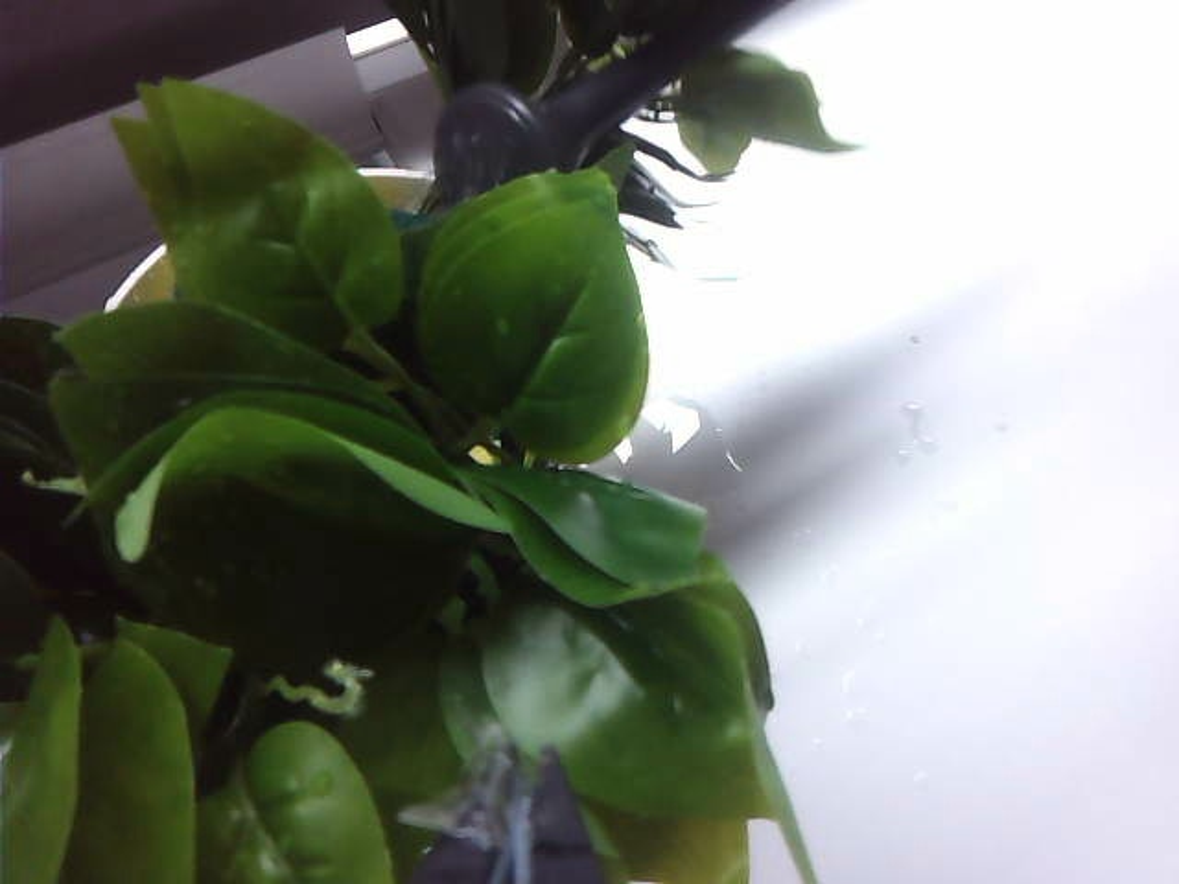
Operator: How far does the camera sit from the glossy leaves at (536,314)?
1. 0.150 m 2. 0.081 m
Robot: 1. 0.150 m
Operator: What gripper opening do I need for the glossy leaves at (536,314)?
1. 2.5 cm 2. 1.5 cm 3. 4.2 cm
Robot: 3. 4.2 cm
